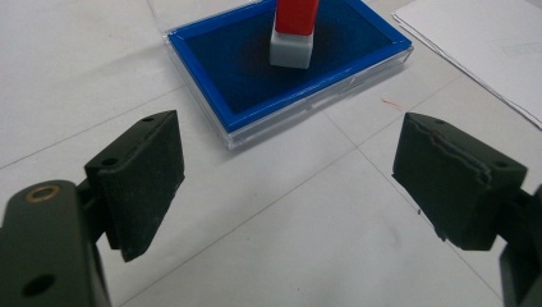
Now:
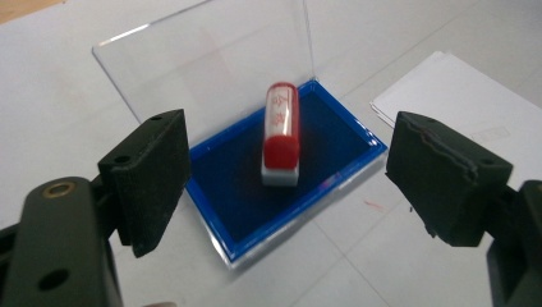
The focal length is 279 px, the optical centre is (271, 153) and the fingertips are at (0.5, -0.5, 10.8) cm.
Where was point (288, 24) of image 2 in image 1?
out of view
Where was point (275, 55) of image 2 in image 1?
out of view
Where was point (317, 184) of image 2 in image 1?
[331, 69]
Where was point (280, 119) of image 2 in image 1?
out of view
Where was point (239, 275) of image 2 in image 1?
[236, 155]
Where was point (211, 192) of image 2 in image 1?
[212, 66]
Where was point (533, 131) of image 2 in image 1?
out of view
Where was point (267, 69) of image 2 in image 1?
out of view
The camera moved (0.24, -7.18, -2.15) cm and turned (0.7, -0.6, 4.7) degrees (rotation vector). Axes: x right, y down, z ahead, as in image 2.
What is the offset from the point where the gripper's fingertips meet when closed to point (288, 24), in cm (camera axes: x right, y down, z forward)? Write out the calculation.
In image 1: out of view, so can't triangulate
Depth by eye ≈ 20.9 cm
Right of the camera = (x - centre x) * depth / focal length = (288 - 271) * 20.9 / 279 = 1.3 cm
Down from the camera = (y - centre y) * depth / focal length = (24 - 153) * 20.9 / 279 = -9.7 cm
From the fingertips = (right, down, depth) - fingertips = (1.3, -9.7, 20.9) - (0.5, -0.5, 10.8) = (0.8, -9.2, 10.1) cm
Between the fingers? no
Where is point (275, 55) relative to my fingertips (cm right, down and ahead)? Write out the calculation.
In image 1: out of view, so can't triangulate
Depth by eye ≈ 22.0 cm
Right of the camera = (x - centre x) * depth / focal length = (275 - 271) * 22.0 / 279 = 0.3 cm
Down from the camera = (y - centre y) * depth / focal length = (55 - 153) * 22.0 / 279 = -7.7 cm
From the fingertips = (right, down, depth) - fingertips = (0.3, -7.7, 22.0) - (0.5, -0.5, 10.8) = (-0.2, -7.2, 11.2) cm
Between the fingers? no
